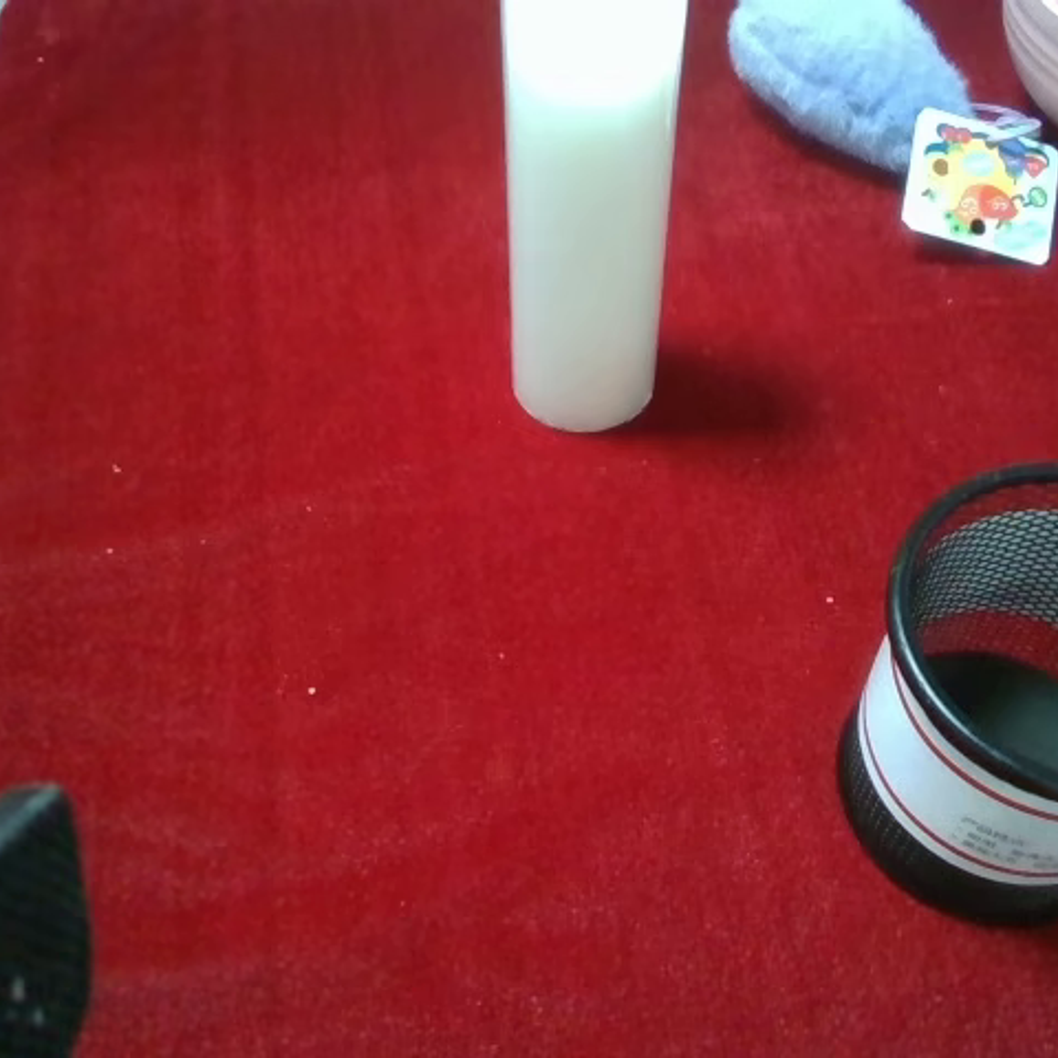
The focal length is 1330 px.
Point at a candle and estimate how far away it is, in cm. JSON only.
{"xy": [589, 65], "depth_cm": 33.8}
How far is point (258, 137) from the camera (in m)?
0.536
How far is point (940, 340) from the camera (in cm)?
47.8
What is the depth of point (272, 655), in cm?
40.9
